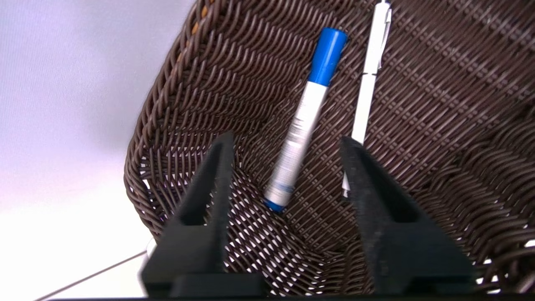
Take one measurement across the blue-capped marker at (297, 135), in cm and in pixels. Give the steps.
Actual size ≈ 15.0 cm
Edges: (272, 209), (335, 29)
Size in pixels = √((335 - 272)² + (209 - 29)²) = 191 px
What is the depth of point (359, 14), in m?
0.195
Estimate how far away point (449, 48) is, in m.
0.167
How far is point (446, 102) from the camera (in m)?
0.170
